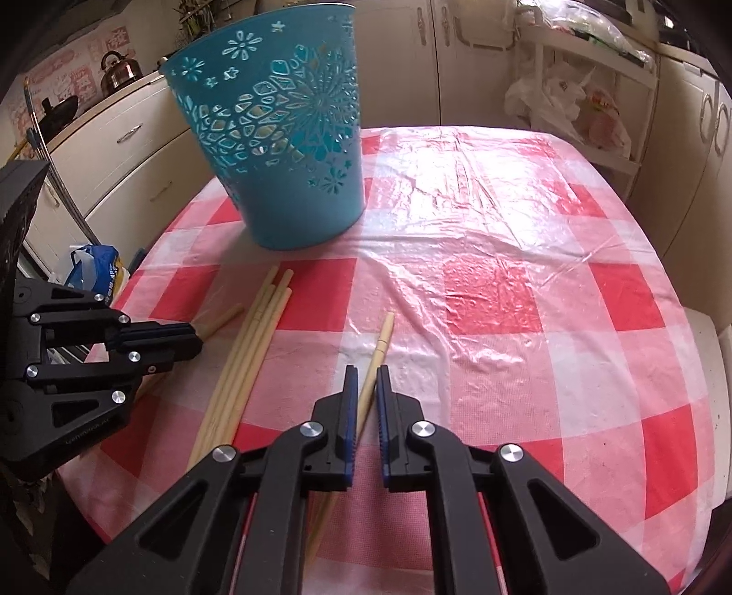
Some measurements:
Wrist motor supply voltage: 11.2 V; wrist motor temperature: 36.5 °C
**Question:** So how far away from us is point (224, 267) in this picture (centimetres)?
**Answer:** 20 cm.

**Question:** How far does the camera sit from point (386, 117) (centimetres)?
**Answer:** 85 cm.

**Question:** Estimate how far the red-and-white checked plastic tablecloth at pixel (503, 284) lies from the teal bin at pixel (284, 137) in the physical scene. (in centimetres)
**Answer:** 15 cm.

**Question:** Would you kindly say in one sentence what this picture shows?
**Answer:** It shows black robotic grippers working with thin wooden sticks on a checked kitchen table, near a teal container with a floral pattern.

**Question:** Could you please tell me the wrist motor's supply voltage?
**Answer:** 11.2 V

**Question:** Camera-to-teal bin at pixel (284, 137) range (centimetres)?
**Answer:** 13 cm.

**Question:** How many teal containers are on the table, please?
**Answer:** Just one.

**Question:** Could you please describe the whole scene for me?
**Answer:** A table with a red-and-white checked plastic cover stands in a kitchen, with a teal bin decorated with cut-out flowers and several thin wooden sticks on it. Black gripper jaws reach in from the bottom, around one of the sticks, and another black robotic gripper is at the left. Pale cabinets, a kettle on the counter and a white shelf unit holding plastic bags are in the background.

